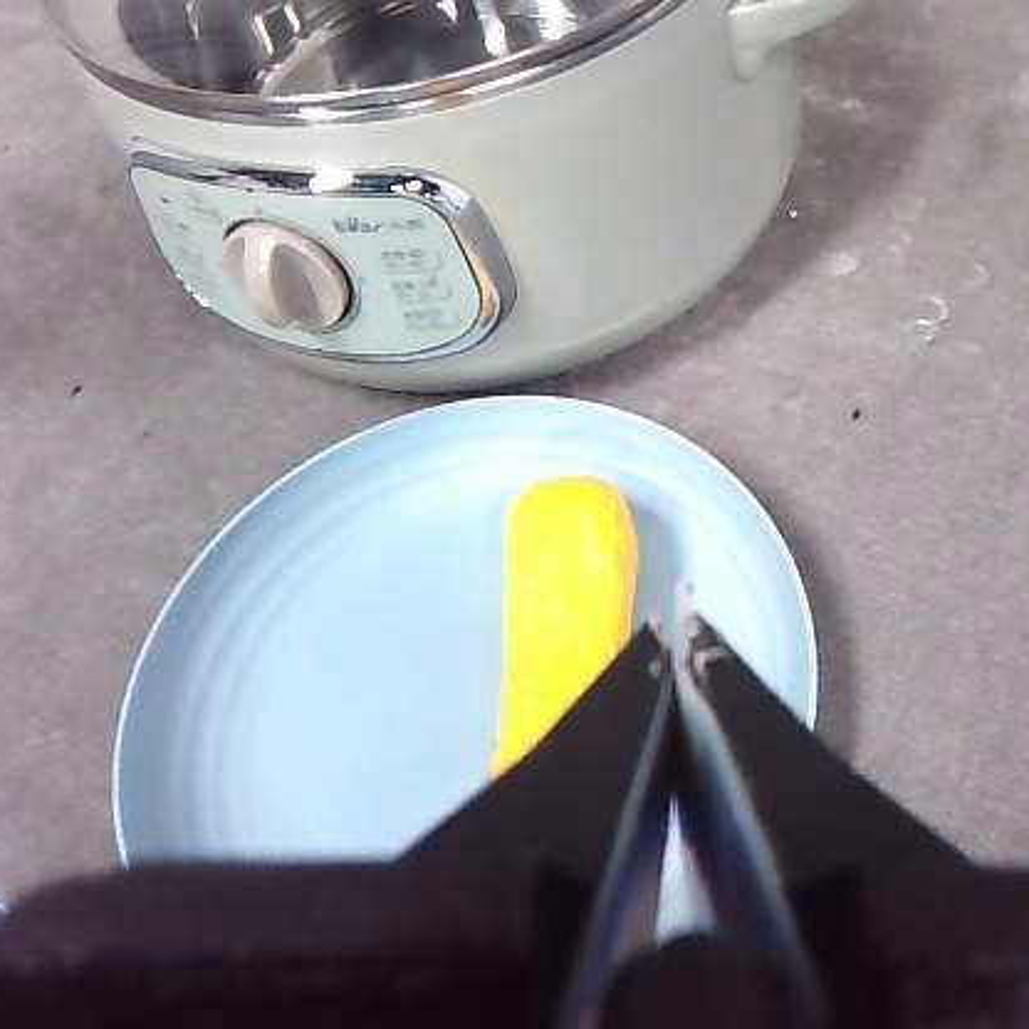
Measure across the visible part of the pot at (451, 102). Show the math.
Physical size ≈ 22.3 cm
Edge pixels: (102, 116), (797, 116)
Size in pixels = 797 - 102 = 695 px
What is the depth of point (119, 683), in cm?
35.7
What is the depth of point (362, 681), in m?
0.342
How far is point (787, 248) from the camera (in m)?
0.436
